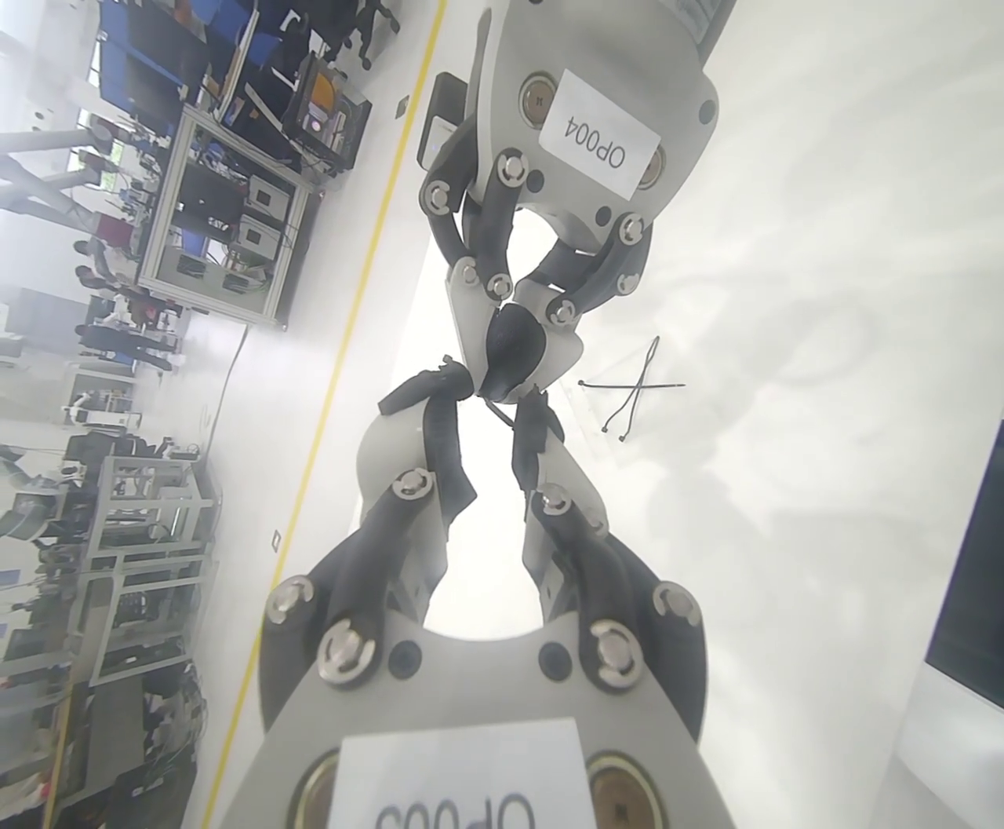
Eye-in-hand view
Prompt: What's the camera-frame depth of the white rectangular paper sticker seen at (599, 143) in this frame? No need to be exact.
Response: ~10 cm

